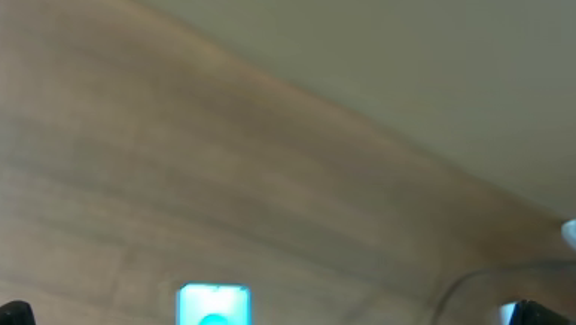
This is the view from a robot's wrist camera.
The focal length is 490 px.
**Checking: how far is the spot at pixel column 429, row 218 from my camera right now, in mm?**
Around 667 mm

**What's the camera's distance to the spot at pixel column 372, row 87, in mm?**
Around 631 mm

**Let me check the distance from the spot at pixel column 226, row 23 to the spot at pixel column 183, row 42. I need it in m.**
Around 0.056 m

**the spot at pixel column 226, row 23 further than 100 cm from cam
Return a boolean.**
False

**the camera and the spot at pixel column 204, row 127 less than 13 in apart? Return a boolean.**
False

